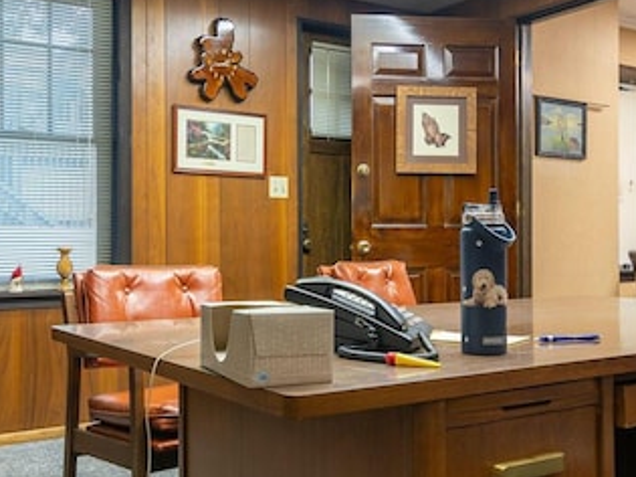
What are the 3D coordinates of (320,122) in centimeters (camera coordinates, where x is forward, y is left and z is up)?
(476, -1, 71)

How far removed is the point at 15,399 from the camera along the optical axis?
3662 mm

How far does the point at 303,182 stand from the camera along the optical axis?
181 inches

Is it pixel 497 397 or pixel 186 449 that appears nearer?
pixel 497 397

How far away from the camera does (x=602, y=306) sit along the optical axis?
7.88 ft

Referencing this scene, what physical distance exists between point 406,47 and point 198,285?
229 cm

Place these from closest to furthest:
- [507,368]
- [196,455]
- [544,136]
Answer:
1. [507,368]
2. [196,455]
3. [544,136]

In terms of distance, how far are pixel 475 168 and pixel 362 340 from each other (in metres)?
3.23

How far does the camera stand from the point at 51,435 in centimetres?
372

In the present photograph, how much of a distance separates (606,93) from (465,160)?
1.58m

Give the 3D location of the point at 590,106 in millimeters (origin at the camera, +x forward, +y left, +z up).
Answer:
(5259, -1819, 885)

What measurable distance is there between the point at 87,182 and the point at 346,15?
1.87 metres

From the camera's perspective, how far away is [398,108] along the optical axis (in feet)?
14.3

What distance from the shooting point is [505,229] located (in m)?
1.34

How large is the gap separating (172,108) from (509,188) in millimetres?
1926

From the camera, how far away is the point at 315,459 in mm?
1384

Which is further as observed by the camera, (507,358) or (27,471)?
(27,471)

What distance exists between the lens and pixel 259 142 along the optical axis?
438 centimetres

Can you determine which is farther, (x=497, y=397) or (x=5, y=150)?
(x=5, y=150)

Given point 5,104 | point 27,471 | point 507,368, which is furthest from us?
point 5,104

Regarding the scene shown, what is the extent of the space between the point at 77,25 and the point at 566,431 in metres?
3.37

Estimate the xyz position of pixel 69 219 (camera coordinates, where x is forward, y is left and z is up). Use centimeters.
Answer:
(393, 125, 10)

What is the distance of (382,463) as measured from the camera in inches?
48.2
